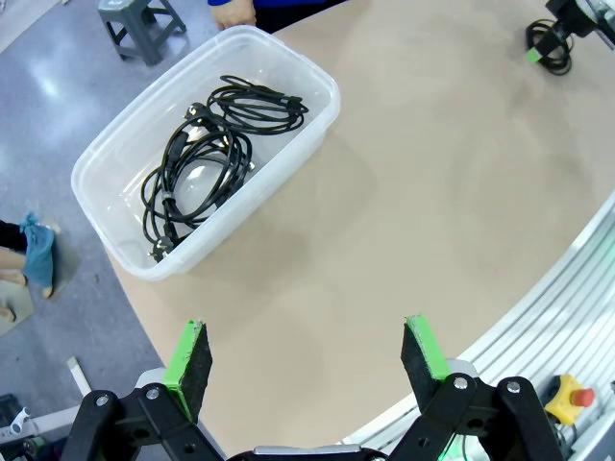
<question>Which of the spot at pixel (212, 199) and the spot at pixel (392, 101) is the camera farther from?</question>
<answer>spot at pixel (392, 101)</answer>
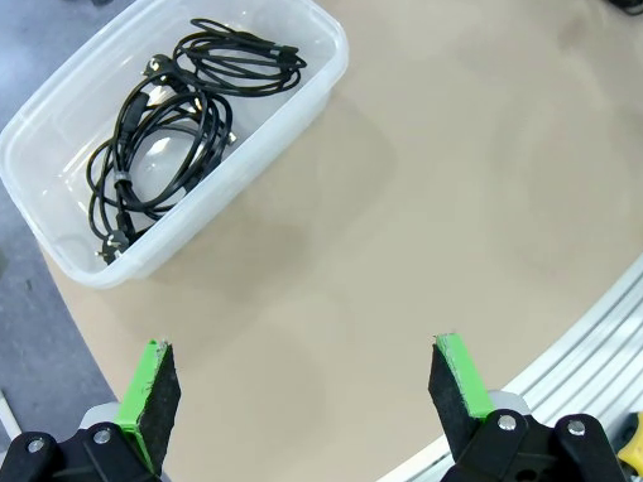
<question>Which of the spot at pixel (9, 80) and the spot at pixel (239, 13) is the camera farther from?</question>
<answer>spot at pixel (9, 80)</answer>
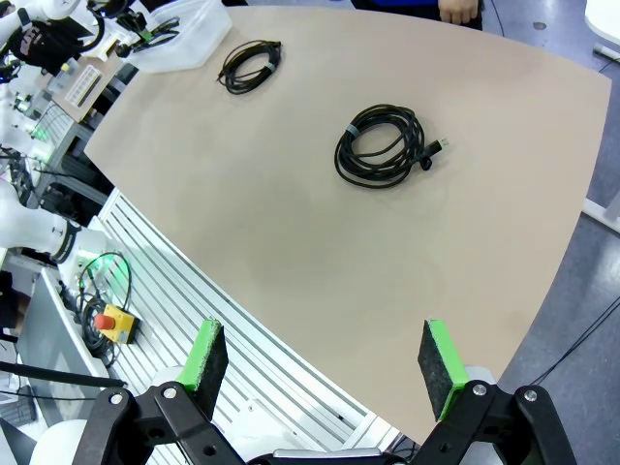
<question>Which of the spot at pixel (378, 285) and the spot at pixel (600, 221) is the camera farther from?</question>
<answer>spot at pixel (600, 221)</answer>
